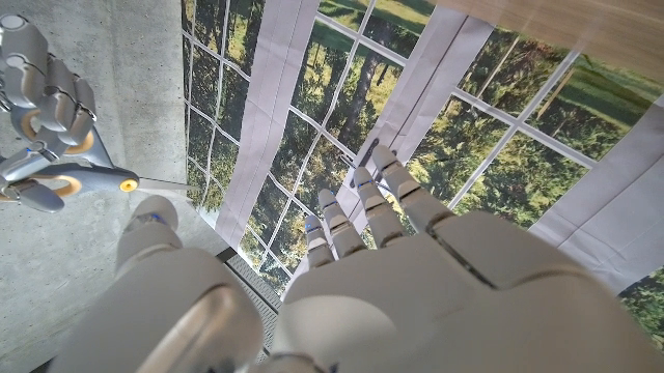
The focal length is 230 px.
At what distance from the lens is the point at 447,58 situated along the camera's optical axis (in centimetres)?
41.2

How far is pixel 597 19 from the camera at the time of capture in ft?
0.779

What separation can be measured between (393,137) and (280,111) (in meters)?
0.324

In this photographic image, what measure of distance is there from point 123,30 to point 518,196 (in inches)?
41.73

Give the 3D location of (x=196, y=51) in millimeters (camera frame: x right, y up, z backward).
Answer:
(-415, 412, -735)

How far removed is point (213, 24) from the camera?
66.8 cm

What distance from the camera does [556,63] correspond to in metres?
0.348

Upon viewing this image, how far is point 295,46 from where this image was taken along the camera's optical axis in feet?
1.835

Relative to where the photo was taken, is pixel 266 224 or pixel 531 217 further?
pixel 266 224

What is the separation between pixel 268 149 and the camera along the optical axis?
69.3 centimetres

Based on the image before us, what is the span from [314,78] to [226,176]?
0.472 metres

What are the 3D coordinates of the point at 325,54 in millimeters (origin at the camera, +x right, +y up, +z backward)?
(-4, 289, -527)

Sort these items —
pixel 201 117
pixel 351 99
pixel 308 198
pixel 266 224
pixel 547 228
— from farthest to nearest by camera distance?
pixel 201 117
pixel 266 224
pixel 308 198
pixel 351 99
pixel 547 228

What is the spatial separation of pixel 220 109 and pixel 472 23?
0.703 meters

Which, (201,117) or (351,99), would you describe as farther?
(201,117)

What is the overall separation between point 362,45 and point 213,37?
479 mm

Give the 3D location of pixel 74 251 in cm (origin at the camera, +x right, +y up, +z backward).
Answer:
(-94.7, -20.5, -86.5)

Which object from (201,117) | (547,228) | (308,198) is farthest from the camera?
(201,117)

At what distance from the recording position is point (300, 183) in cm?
63.8

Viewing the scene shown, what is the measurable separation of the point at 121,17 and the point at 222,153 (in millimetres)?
428

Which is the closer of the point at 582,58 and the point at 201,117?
the point at 582,58

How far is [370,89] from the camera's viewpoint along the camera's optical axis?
0.494 meters

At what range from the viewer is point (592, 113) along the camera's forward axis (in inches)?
13.40
